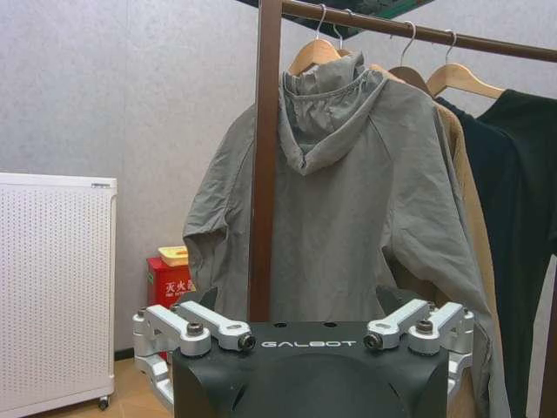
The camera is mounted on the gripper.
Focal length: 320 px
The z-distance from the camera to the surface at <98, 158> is 5.2 feet.
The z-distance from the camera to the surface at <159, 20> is 5.4 feet.
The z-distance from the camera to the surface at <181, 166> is 5.9 feet.
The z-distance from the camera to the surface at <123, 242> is 5.5 feet.
